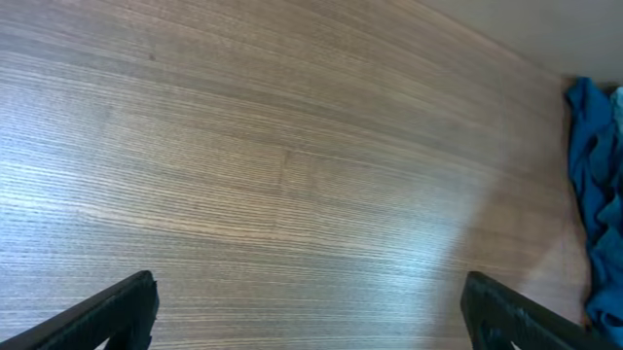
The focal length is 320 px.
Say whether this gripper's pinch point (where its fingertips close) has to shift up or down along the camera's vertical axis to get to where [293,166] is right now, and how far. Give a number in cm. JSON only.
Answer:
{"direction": "up", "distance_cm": 4.3}

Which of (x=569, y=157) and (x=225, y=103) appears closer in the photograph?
(x=225, y=103)

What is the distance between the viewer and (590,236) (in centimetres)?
51.7

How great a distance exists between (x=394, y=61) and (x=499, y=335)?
0.404 metres

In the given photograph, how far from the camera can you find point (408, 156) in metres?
0.403

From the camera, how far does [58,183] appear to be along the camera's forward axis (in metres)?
0.249

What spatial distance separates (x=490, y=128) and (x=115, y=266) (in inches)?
20.06

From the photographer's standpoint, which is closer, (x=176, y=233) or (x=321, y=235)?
(x=176, y=233)

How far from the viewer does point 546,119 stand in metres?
0.551

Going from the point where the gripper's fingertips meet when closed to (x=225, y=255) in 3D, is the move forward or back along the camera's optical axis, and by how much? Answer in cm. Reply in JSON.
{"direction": "forward", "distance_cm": 19.3}

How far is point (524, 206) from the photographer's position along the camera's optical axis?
0.476 meters

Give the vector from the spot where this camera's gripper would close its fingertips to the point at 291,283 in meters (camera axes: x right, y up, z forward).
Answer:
(-0.019, -0.071, 0.213)

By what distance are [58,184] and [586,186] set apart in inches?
28.05

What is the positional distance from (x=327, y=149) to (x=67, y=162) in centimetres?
23.9

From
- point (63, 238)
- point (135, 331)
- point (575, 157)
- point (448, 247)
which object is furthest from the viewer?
point (575, 157)

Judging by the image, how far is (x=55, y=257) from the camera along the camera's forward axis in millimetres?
238

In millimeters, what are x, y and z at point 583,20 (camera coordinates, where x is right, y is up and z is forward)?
(412, 236, 475)

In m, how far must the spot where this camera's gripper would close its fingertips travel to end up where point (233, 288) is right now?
0.214

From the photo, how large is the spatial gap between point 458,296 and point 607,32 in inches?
18.95

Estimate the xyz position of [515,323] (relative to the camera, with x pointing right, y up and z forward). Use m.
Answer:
(0.046, -0.034, 0.071)

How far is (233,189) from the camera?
30.4cm

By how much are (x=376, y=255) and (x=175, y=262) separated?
207mm

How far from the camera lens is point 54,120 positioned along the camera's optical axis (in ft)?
0.842

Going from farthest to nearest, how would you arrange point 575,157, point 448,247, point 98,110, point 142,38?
point 575,157, point 448,247, point 142,38, point 98,110

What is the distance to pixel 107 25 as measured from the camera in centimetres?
28.8

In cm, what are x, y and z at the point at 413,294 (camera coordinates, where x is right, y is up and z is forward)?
(11.6, -13.6, 36.2)

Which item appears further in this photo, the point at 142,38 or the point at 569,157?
the point at 569,157
